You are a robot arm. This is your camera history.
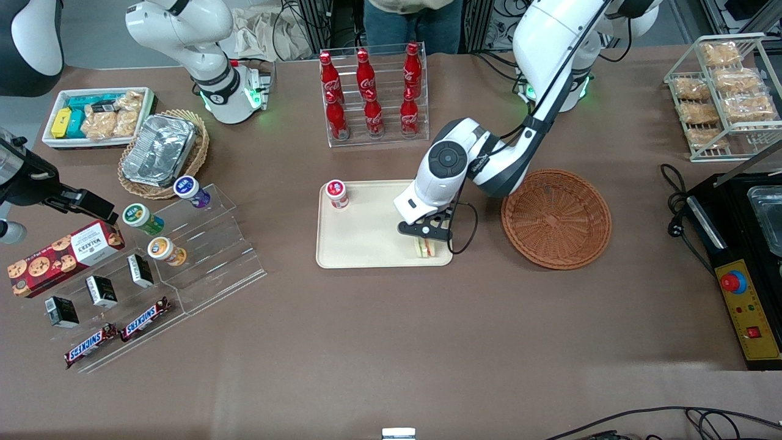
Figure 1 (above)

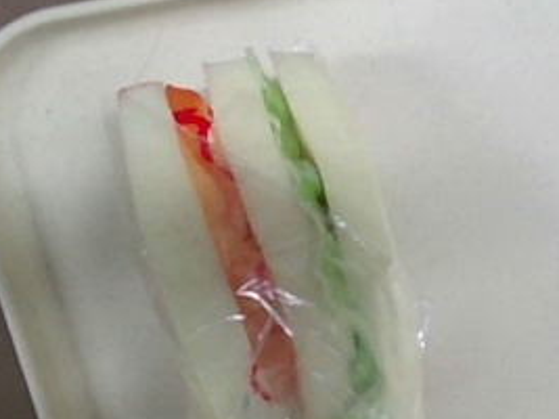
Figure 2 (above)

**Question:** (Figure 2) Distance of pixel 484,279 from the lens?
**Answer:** Roughly 231mm from the viewpoint.

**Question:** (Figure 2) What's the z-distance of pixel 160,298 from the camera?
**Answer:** It's 156mm away.

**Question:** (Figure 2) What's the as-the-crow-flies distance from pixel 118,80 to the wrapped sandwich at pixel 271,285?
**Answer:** About 100mm.

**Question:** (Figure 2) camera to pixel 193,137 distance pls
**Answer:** 166mm.

